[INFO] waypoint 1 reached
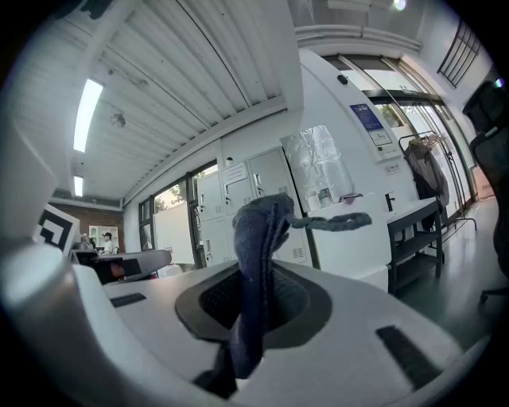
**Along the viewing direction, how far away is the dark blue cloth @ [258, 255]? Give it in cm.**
9 cm

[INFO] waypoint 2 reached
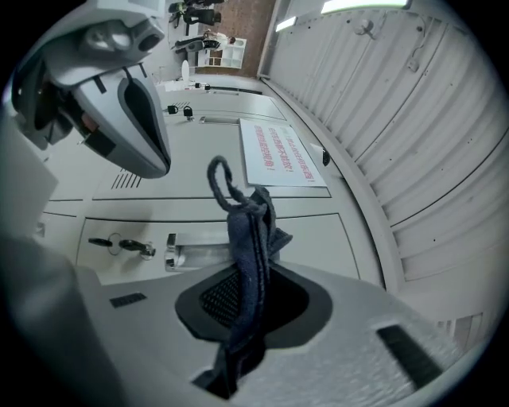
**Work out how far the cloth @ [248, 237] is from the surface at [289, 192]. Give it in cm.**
11 cm

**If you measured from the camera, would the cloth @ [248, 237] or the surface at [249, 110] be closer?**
the cloth @ [248, 237]

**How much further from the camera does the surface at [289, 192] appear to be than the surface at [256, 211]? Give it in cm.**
8 cm

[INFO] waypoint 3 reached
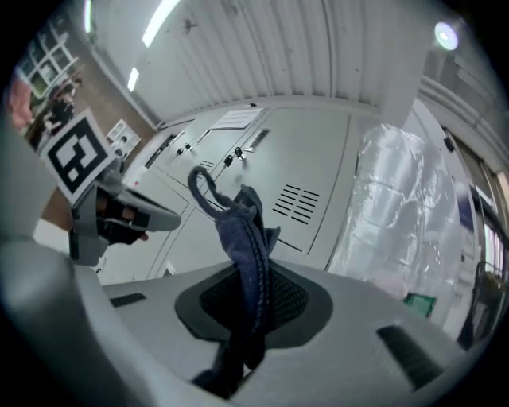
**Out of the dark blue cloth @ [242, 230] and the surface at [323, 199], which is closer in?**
the dark blue cloth @ [242, 230]

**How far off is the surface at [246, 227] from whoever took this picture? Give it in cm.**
10 cm

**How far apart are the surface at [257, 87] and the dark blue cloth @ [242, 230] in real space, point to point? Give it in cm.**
183 cm

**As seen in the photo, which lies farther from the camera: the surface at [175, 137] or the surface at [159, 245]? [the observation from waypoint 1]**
the surface at [159, 245]

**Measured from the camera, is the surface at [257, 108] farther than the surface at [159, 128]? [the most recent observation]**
no

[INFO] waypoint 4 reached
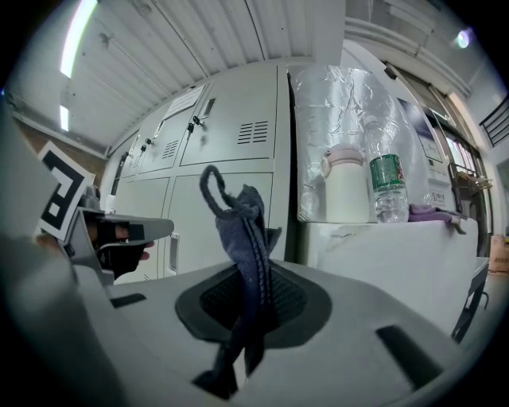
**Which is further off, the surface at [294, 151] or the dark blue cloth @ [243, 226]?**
the surface at [294, 151]

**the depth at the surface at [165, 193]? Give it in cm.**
29 cm

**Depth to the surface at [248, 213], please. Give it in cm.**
10 cm

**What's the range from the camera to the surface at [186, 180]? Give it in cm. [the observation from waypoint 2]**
16 cm

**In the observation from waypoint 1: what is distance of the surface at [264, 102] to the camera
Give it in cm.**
141 cm

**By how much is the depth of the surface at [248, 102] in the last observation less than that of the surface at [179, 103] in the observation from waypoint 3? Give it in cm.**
183 cm

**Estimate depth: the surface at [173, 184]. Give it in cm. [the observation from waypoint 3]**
36 cm

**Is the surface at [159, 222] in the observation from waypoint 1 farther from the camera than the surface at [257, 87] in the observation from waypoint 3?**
yes

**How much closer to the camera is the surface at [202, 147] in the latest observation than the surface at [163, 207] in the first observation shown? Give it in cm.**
222 cm

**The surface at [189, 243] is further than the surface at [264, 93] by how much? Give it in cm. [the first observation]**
71 cm

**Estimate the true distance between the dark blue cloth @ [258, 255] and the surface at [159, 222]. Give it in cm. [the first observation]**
339 cm

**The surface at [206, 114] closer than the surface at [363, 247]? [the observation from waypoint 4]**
no

